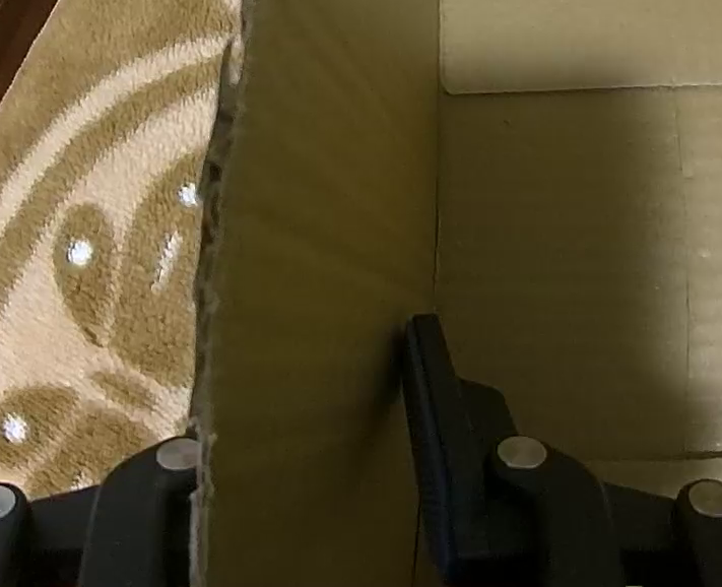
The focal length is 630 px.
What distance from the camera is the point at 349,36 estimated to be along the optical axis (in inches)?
3.56

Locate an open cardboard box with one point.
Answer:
(663, 172)

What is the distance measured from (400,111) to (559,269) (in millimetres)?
60

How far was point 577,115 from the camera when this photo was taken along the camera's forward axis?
0.15 metres

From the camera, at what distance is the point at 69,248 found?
21.8 cm

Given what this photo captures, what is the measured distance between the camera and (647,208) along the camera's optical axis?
145 mm

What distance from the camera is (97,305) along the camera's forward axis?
210 mm

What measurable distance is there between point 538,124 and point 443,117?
2.6cm

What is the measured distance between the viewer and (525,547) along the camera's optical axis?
7.0 cm

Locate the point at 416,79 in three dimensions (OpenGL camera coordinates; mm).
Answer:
(13, 47, -133)

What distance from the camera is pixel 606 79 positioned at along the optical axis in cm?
15.1

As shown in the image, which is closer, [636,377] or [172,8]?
[636,377]

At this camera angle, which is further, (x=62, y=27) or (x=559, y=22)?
(x=62, y=27)

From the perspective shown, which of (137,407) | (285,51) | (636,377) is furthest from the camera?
(137,407)

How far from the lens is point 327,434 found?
0.289 ft

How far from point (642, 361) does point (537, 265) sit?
0.04 m

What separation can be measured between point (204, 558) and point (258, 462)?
1.3cm

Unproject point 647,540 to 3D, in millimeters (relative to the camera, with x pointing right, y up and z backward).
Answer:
(36, -33, -70)
